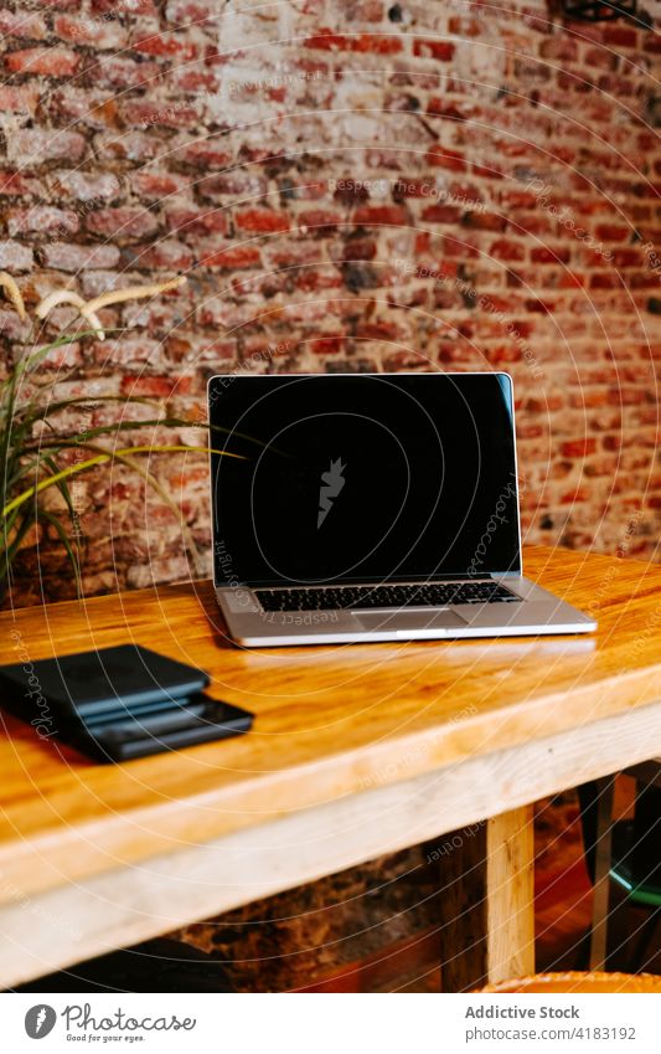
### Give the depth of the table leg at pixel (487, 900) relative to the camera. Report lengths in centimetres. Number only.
164.3

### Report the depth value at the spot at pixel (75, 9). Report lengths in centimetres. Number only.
177.6

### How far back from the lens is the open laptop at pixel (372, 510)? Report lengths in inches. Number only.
67.5

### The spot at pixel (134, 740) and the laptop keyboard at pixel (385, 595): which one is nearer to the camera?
spot at pixel (134, 740)

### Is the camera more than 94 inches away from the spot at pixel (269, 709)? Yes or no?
No.

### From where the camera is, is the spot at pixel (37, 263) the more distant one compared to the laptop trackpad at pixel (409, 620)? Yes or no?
Yes.

